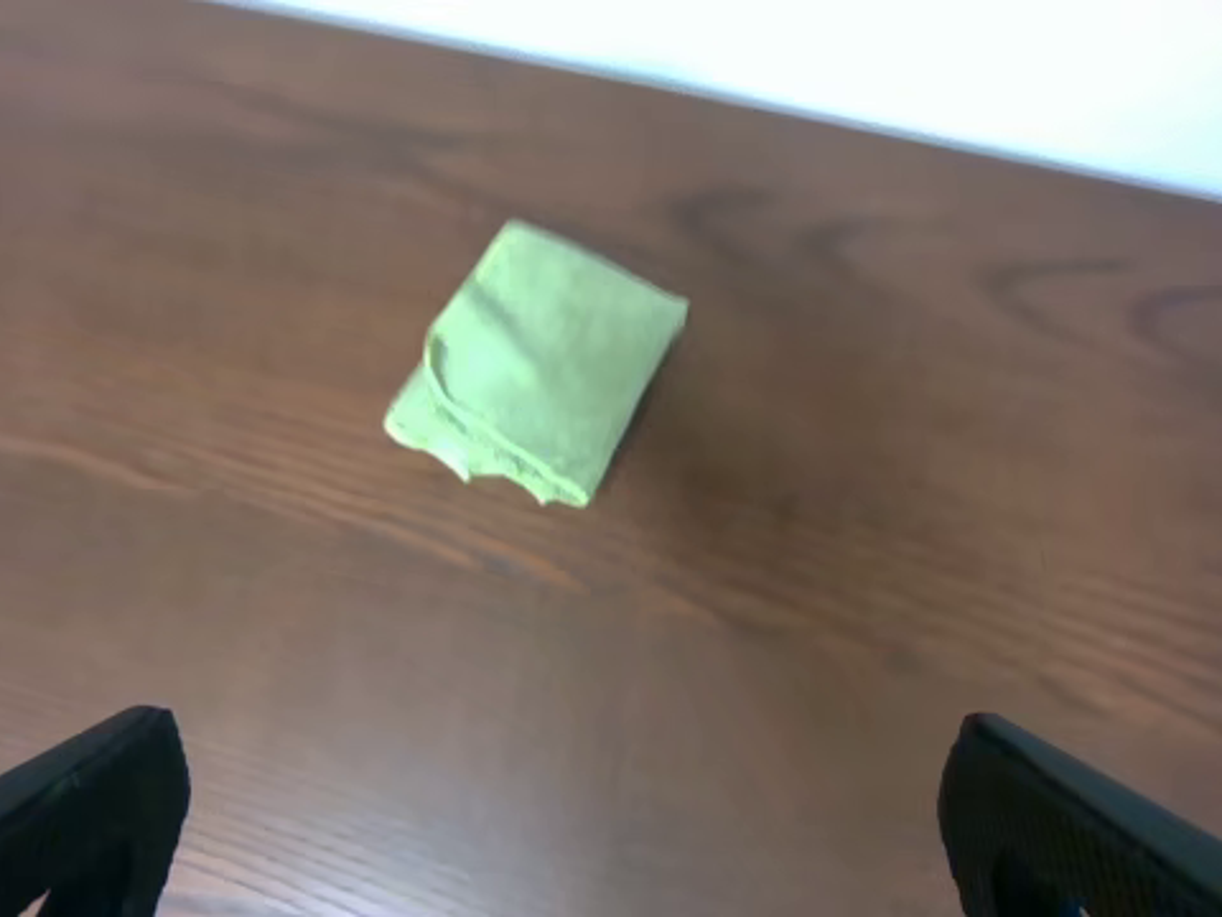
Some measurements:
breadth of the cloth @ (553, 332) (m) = 0.114
